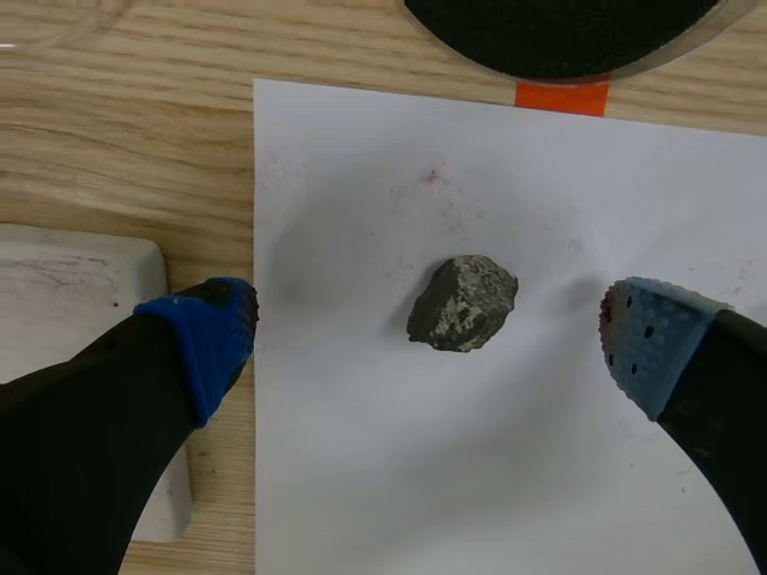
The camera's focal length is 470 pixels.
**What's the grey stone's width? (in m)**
I'd put it at 0.019 m.

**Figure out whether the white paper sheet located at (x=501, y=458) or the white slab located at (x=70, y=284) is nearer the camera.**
the white slab

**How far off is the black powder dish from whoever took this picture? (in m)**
0.095 m from the camera.

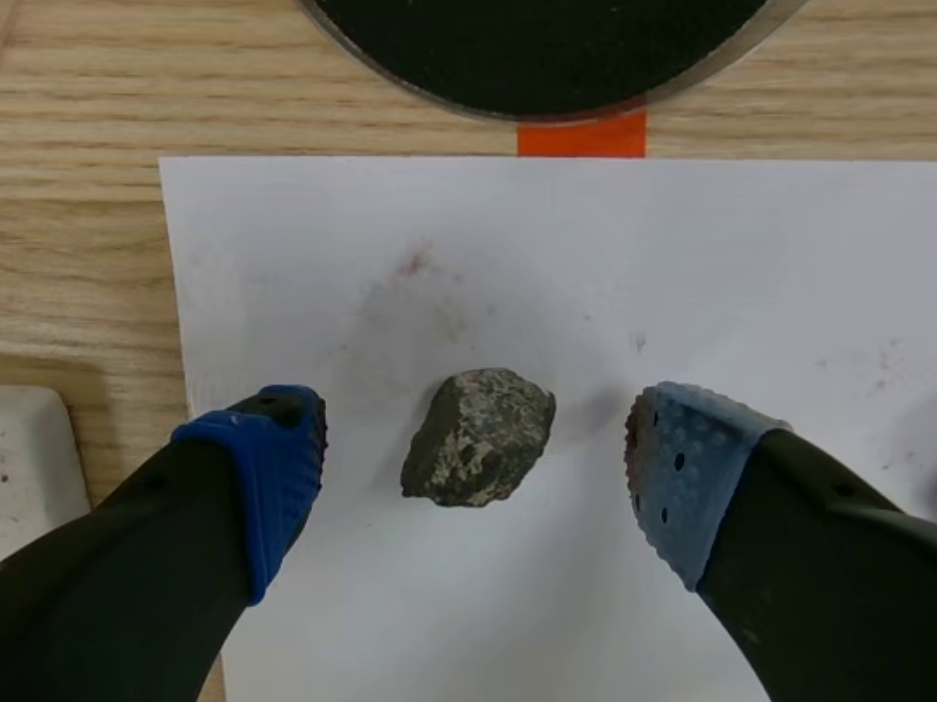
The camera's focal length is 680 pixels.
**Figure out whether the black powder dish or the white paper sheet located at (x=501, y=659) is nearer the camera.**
the black powder dish

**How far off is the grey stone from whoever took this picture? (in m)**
0.104 m from the camera.

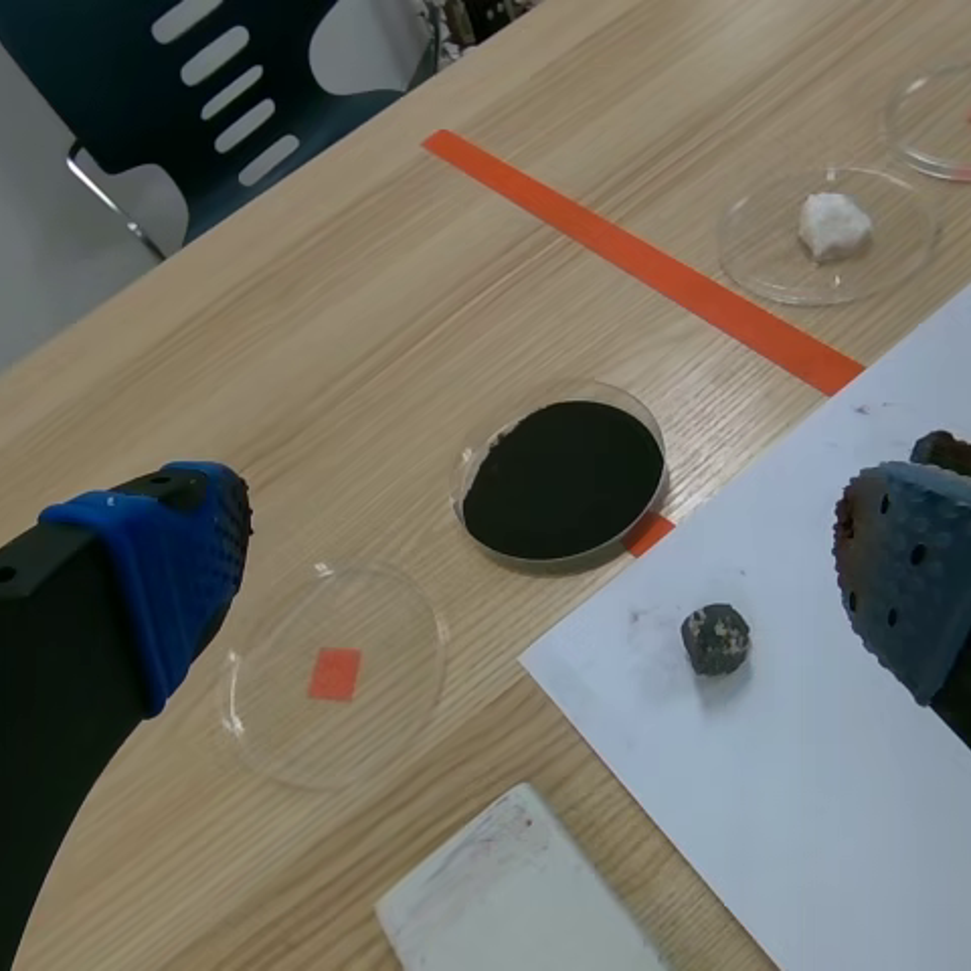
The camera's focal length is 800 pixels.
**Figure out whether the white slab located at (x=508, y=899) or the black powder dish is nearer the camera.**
the white slab

